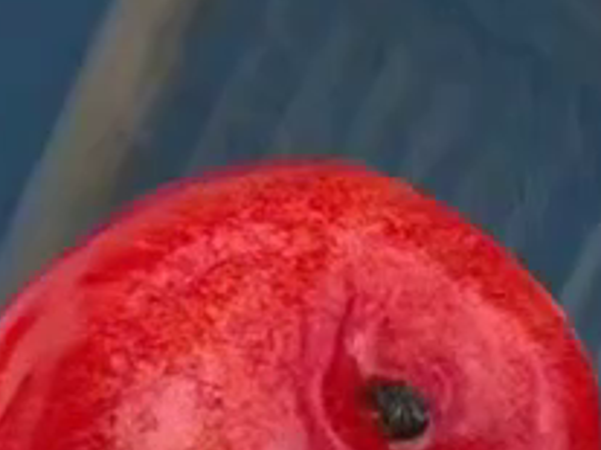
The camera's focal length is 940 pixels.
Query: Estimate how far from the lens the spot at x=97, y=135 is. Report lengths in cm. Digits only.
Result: 33.1
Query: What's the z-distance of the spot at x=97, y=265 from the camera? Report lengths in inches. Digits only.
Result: 3.7
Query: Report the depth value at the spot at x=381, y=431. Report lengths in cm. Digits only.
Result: 8.5
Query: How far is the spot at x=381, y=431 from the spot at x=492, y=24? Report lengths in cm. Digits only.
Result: 31.5
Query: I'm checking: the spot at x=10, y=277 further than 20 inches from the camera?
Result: Nope
